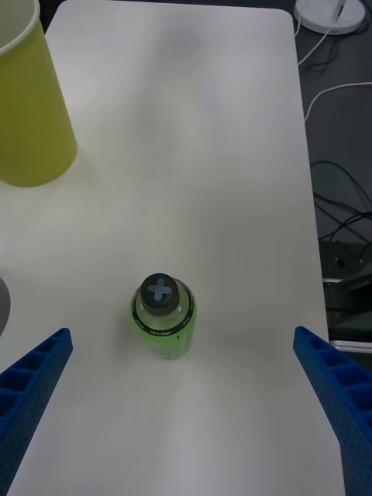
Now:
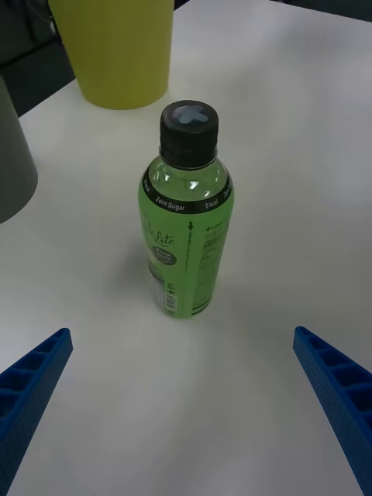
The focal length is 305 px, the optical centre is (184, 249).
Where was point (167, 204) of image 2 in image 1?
[159, 333]
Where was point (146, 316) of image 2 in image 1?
[153, 368]
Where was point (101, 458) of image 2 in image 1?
[168, 478]
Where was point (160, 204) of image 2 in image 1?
[154, 334]
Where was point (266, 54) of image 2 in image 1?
[149, 72]
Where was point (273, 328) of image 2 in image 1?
[243, 336]
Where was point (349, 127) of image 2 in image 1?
[243, 133]
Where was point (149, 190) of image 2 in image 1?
[143, 327]
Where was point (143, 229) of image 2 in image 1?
[142, 339]
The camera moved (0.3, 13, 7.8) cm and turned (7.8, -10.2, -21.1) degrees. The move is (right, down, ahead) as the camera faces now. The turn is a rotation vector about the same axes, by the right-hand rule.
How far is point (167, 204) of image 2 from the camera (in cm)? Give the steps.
In image 1: (159, 333)
Lens distortion: small
With the camera's turn undone = (159, 333) rotated by (-7.8, 10.2, 21.1) degrees = (175, 373)
Disparity in y = 373 - 204 = 169 px
Pixels from centre = 373 - 249 = 124 px
Depth = (focal length · move down - pixels from centre · move ahead) / disparity = (305 · 13 - 124 · 7.8) / 169 = (3965 - 967.2) / 169 = 2997.8 / 169 = 17.7 cm
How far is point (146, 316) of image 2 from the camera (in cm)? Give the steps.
In image 1: (153, 368)
Lens distortion: small
With the camera's turn undone = (153, 368) rotated by (-7.8, 10.2, 21.1) degrees = (156, 405)
Disparity in y = 405 - 316 = 89 px
Pixels from centre = 405 - 249 = 156 px
Depth = (focal length · move down - pixels from centre · move ahead) / disparity = (305 · 13 - 156 · 7.8) / 89 = (3965 - 1216.8) / 89 = 2748.2 / 89 = 30.9 cm
